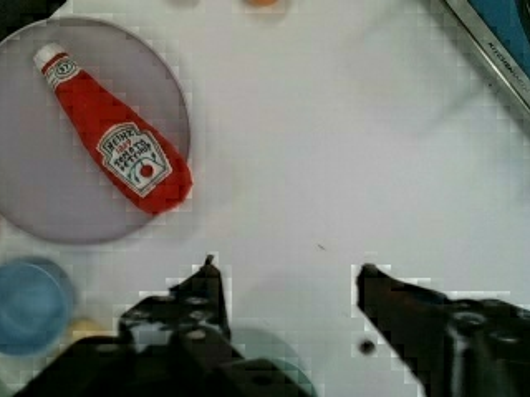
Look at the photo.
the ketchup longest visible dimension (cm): 22.0
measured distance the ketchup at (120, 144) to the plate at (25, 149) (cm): 12.4
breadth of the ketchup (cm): 6.0
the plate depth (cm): 55.3
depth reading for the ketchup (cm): 49.5
